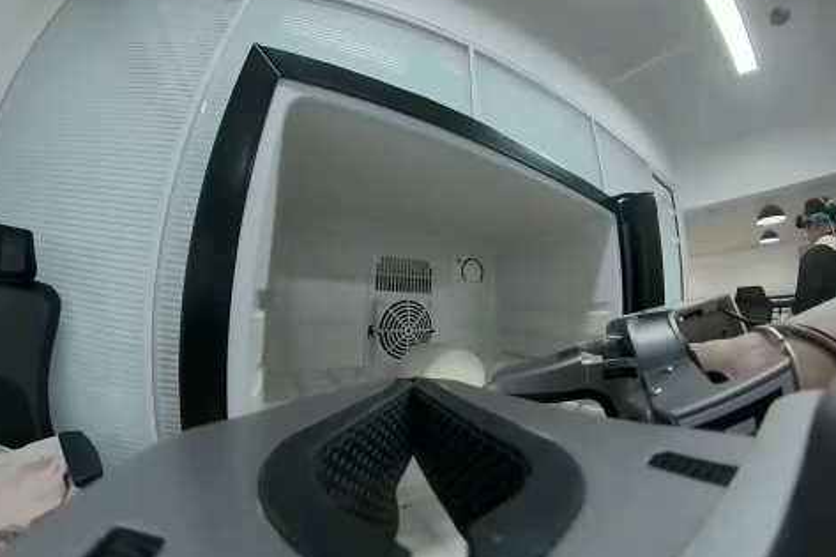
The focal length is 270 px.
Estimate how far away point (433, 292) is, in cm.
38.4
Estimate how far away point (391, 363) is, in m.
0.330
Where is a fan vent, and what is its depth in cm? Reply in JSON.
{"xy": [402, 328], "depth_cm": 34.3}
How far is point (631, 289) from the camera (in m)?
0.261
